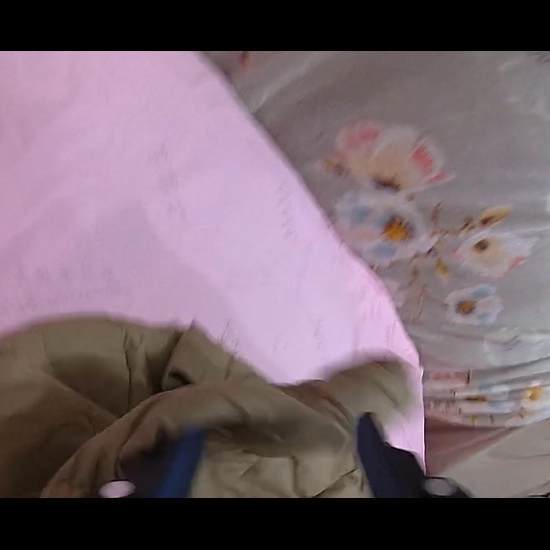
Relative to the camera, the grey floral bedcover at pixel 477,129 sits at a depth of 48.3 centimeters.
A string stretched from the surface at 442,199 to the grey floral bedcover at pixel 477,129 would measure 16.6 centimeters.
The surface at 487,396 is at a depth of 95.9 centimeters.
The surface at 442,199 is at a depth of 61.3 centimeters.
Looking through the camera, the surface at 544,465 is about 93.4 centimeters away.
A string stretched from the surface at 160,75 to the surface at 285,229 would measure 29.5 centimeters.
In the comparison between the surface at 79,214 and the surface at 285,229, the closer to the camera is the surface at 79,214.
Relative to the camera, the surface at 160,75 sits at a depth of 37.0 centimeters.
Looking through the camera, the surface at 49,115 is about 22.4 centimeters away.
